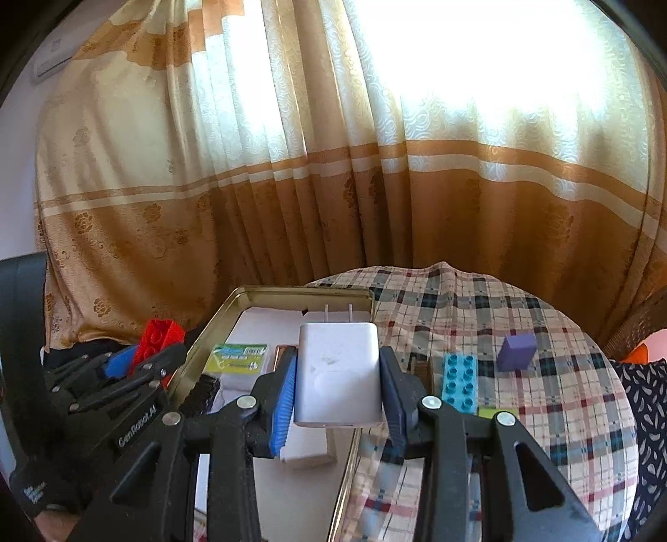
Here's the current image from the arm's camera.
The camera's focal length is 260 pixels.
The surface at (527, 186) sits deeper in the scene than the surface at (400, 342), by 7 centimetres.
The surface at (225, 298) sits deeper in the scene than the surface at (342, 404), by 115 centimetres.
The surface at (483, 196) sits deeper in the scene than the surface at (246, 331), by 7 centimetres.
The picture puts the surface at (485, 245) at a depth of 45 centimetres.
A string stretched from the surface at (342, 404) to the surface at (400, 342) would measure 21 centimetres.
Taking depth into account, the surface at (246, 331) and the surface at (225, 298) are 103 centimetres apart.
